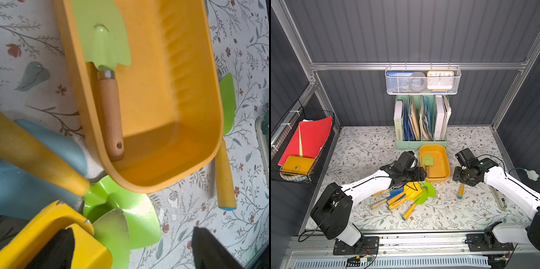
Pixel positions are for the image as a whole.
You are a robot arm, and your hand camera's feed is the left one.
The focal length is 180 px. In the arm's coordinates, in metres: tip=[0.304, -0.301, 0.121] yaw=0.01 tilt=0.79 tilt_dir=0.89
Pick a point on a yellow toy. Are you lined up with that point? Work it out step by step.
Yellow toy: at (88, 260)
Where the gripper would land if lowered straight down: (75, 199)
Error right in the picture ~ 0.008 m
Error up in the picture ~ -0.050 m
Picture right, in the arm's axes = (cos(yaw), sin(yaw)) = (cos(0.01), sin(0.01)) = (1.000, 0.010)
Picture up, in the arm's axes = (-sin(yaw), cos(yaw)) = (-0.010, 1.000)
Move = error right * picture right + error up * picture up = 0.008 * (1.000, 0.010) + (-0.050) * (-0.010, 1.000) = (0.009, -0.050) m
Target = tip + move = (0.304, -0.301) + (0.009, -0.050) = (0.313, -0.351) m
Length of the move = sqrt(0.009**2 + (-0.050)**2) = 0.051 m
Lined up (within 0.02 m)? 0.051 >= 0.02, so no
